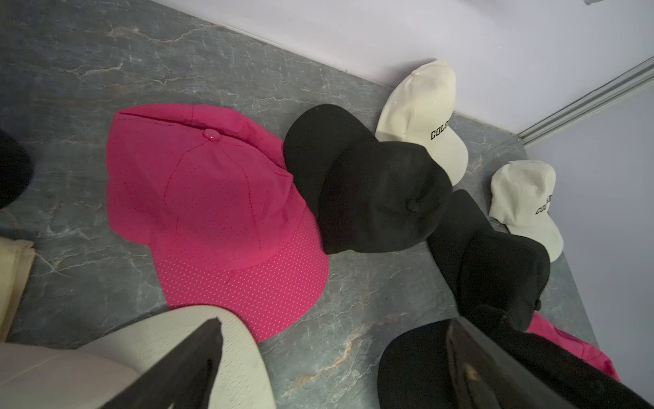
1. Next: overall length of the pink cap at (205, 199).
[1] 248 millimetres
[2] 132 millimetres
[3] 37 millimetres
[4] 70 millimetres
[1]
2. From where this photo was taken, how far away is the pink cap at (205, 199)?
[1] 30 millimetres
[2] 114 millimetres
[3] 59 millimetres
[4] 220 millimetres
[4]
